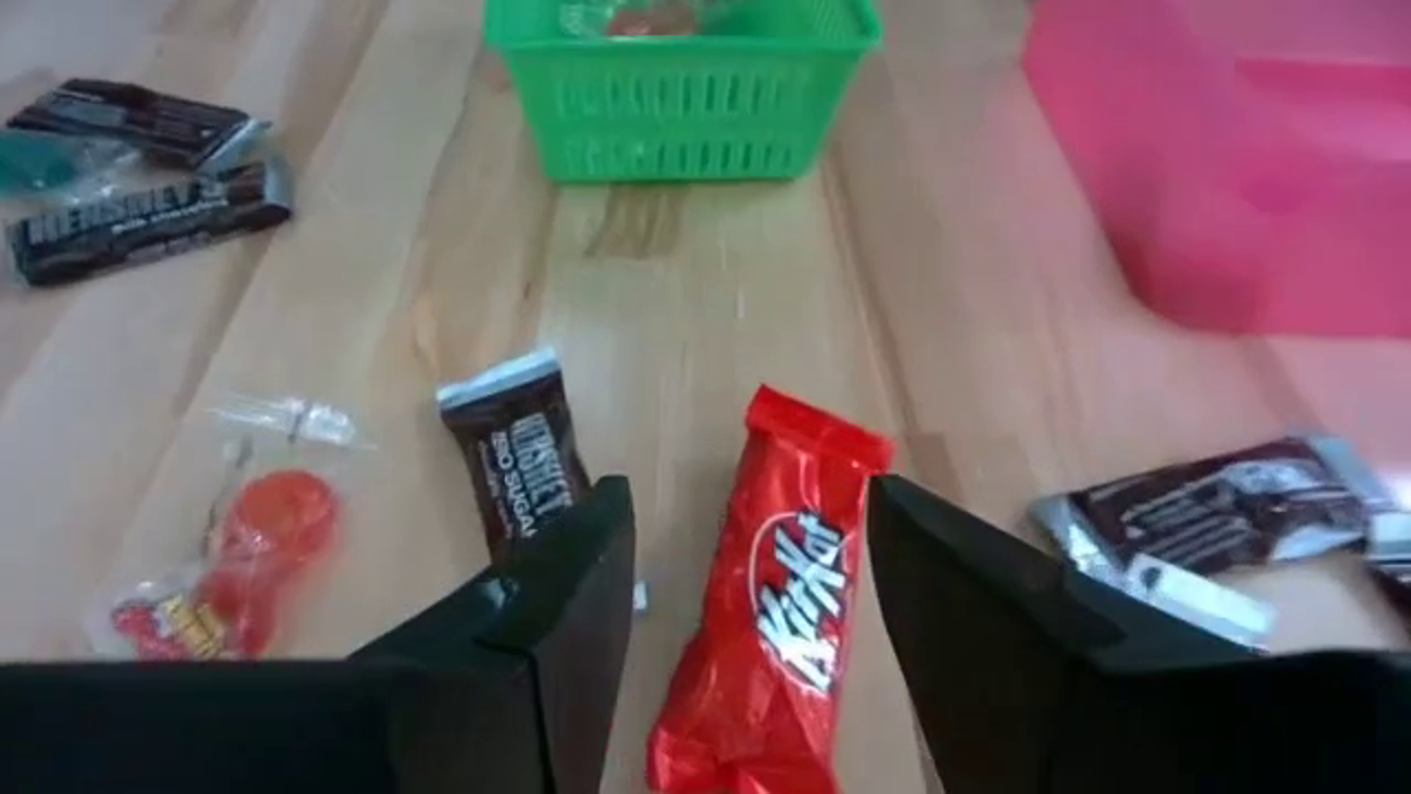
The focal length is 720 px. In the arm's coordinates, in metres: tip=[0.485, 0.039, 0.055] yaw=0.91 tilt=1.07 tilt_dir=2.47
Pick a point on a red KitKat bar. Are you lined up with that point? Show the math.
Red KitKat bar: at (777, 594)
Spot straight below the gripper: (749, 621)
Offset right in the image ~ 0.006 m
Offset up in the image ~ 0.006 m
Image right, in the arm's axes = (cos(yaw), sin(yaw)) = (cos(0.91), sin(0.91)) = (0.614, 0.790)
Image up, in the arm's axes = (-sin(yaw), cos(yaw)) = (-0.790, 0.614)
Move = offset right * image right + offset up * image up = 0.006 * (0.614, 0.790) + 0.006 * (-0.790, 0.614) = (-0.001, 0.008) m
New position = tip + move = (0.485, 0.039) + (-0.001, 0.008) = (0.484, 0.047) m
Length of the move = sqrt((-0.001)**2 + 0.008**2) = 0.008 m
Lined up (within 0.02 m)? 0.008 < 0.02, so yes
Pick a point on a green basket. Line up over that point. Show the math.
Green basket: at (686, 91)
Spot straight below the gripper: (749, 621)
Offset right in the image ~ -0.016 m
Offset up in the image ~ 0.146 m
Image right, in the arm's axes = (cos(yaw), sin(yaw)) = (cos(0.91), sin(0.91)) = (0.614, 0.790)
Image up, in the arm's axes = (-sin(yaw), cos(yaw)) = (-0.790, 0.614)
Move = offset right * image right + offset up * image up = -0.016 * (0.614, 0.790) + 0.146 * (-0.790, 0.614) = (-0.125, 0.077) m
New position = tip + move = (0.485, 0.039) + (-0.125, 0.077) = (0.360, 0.116) m
Length of the move = sqrt((-0.125)**2 + 0.077**2) = 0.147 m
Already lined up (within 0.02 m)? 0.147 >= 0.02, so no
